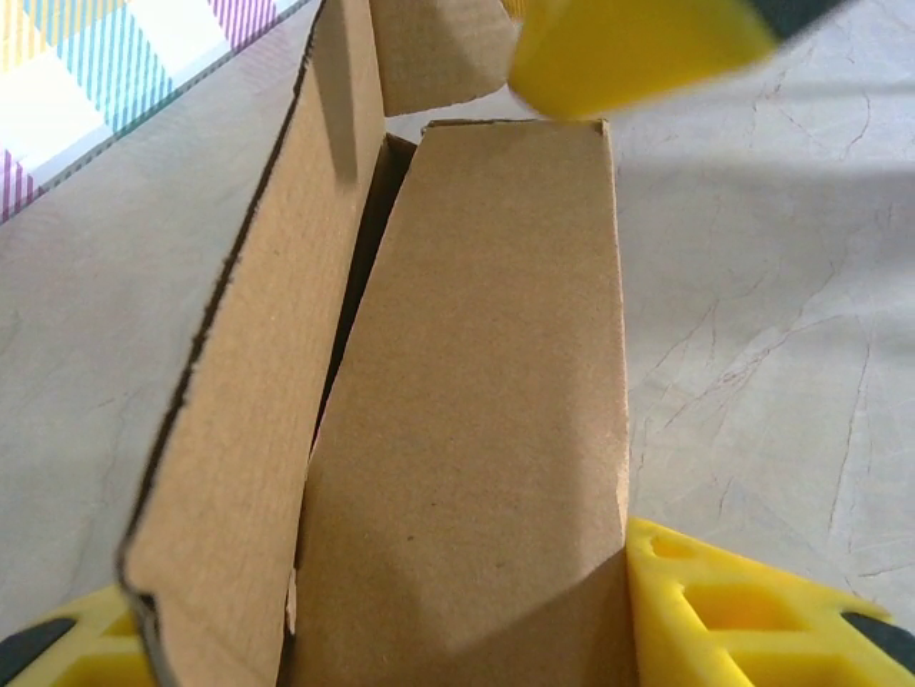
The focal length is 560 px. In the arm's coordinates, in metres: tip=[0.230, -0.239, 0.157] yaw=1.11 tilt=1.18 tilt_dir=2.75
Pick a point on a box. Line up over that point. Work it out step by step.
Box: pixel (408, 347)
Where the gripper would land: (454, 557)
Offset right in the picture ≈ -0.004 m
Offset up in the picture ≈ 0.029 m
Picture right, in the arm's axes = (cos(yaw), sin(yaw)) = (cos(1.11), sin(1.11)) = (0.445, 0.896)
Picture up, in the arm's axes = (-sin(yaw), cos(yaw)) = (-0.896, 0.445)
Move = offset right × picture right + offset up × picture up = -0.004 × (0.445, 0.896) + 0.029 × (-0.896, 0.445) = (-0.028, 0.009) m
Goal = tip + move = (0.230, -0.239) + (-0.028, 0.009) = (0.202, -0.230) m
Length of the move = √((-0.028)² + 0.009²) = 0.029 m
Already lined up (within 0.02 m)? 0.029 ≥ 0.02, so no
